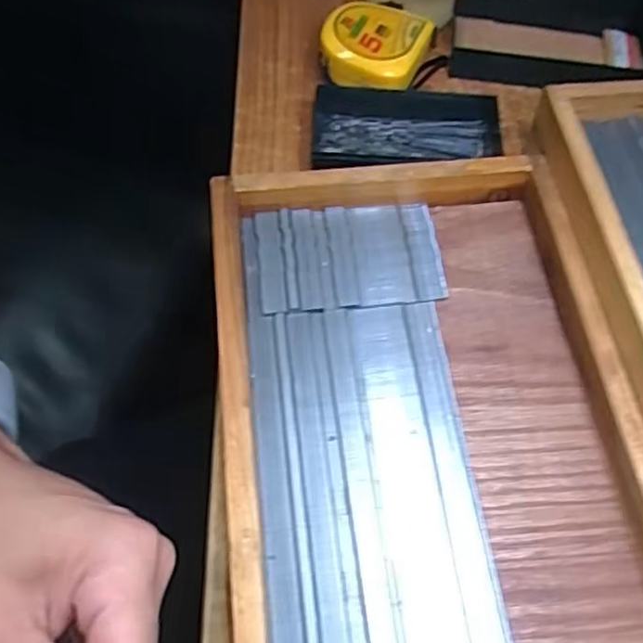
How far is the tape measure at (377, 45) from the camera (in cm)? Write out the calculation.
Opposite edges: (319, 35), (433, 35)
Physical size: about 7.7 cm
Size in the image = 433 - 319 = 114 px
Focal length: about 660 px
Distance = focal length * physical size / size in the image = 660 * 7.7 / 114 = 44.6 cm
